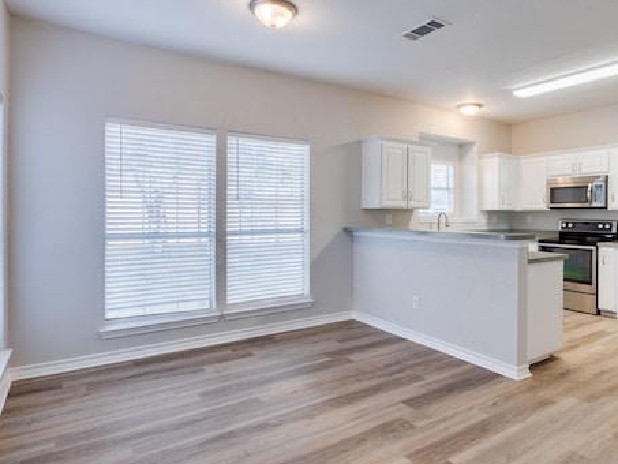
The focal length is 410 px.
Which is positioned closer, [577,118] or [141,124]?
[141,124]

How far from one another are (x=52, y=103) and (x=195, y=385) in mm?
2494

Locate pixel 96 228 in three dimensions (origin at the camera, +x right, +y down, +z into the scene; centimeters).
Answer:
(-177, -4, 363)

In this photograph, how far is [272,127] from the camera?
436 cm

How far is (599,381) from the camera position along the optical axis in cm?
301

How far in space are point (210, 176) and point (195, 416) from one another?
7.22 feet

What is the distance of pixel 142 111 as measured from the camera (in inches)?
148

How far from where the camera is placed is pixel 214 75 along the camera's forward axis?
13.3 feet

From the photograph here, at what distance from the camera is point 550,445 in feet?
7.33

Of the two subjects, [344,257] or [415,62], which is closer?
[415,62]

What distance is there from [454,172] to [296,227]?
308cm

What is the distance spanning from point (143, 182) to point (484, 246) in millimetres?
3038

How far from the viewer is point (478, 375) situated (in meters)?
3.20

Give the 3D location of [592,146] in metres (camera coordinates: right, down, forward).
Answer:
(3.82, -1.15, 5.12)

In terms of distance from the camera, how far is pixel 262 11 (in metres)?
2.90

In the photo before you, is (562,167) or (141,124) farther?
(562,167)

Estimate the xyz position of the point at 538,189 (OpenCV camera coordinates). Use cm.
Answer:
(346, -65, 583)

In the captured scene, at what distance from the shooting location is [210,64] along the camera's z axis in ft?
13.3

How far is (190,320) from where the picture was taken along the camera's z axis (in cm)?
403

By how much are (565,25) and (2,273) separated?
4.61 m

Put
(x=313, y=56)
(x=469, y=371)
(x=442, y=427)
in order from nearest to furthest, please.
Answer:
(x=442, y=427) → (x=469, y=371) → (x=313, y=56)

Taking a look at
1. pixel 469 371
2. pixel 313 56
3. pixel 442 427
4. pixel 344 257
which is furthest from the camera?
pixel 344 257

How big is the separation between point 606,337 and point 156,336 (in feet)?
14.7
